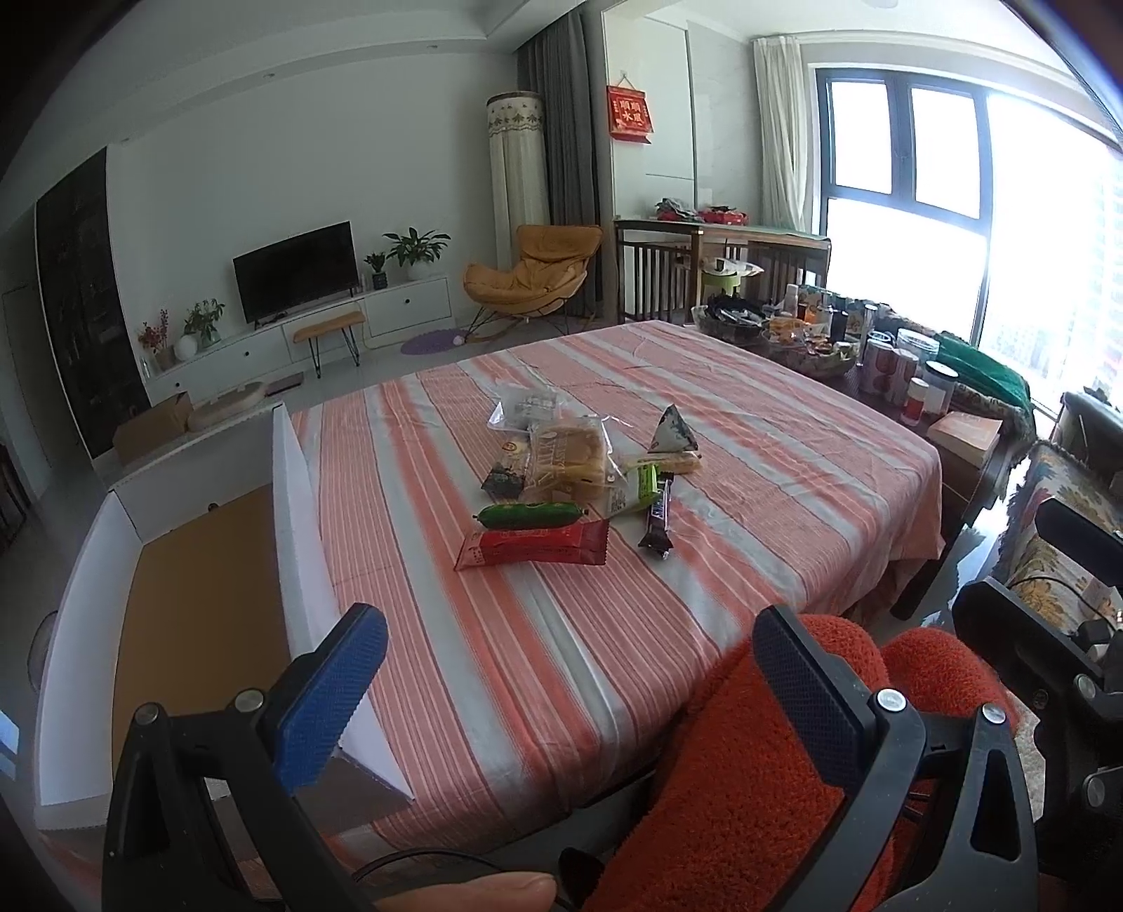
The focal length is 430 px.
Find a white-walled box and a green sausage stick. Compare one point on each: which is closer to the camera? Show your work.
White-walled box: pixel (201, 584), depth ≈ 33.2 cm
Green sausage stick: pixel (509, 518), depth ≈ 39.1 cm
Compare the depths: 33.2 < 39.1
Closer to the camera: white-walled box
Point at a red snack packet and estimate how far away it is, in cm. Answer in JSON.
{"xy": [582, 543], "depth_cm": 33.5}
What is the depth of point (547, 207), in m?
2.524
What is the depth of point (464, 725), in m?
0.246
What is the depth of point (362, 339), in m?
2.539
